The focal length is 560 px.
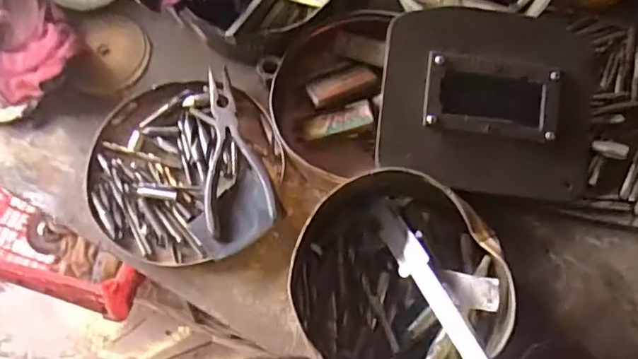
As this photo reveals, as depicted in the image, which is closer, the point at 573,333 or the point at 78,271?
the point at 573,333

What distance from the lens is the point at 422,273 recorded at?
1.588 feet

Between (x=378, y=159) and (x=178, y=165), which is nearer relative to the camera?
(x=378, y=159)

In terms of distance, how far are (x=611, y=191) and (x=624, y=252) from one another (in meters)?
0.06

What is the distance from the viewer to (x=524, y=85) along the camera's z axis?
0.54 metres

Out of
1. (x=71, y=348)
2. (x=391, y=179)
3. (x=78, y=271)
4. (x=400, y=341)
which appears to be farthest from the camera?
(x=71, y=348)

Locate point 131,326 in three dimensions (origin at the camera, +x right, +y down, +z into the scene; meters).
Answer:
(-0.405, 0.316, 1.203)

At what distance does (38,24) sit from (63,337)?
0.84 meters

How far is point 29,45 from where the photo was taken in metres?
0.61

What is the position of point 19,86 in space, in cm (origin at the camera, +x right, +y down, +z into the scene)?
(-32.4, -10.1, 60.5)

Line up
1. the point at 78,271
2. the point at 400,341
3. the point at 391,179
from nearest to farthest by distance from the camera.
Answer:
the point at 400,341 < the point at 391,179 < the point at 78,271

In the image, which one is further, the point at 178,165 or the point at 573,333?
the point at 178,165

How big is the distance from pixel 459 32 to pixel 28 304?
3.677 feet

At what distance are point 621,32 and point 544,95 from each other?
5.61 inches

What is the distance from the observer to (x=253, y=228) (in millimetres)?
551

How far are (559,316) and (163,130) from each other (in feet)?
1.43

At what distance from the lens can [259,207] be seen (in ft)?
1.83

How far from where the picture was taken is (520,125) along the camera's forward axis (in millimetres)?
526

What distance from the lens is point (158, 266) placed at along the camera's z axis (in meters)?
0.55

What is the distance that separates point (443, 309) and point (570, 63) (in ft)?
0.88

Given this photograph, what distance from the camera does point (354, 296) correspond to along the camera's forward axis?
51.7 centimetres

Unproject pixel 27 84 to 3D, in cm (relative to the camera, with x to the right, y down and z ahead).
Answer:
(-31.3, -10.2, 59.8)

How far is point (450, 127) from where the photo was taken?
530mm
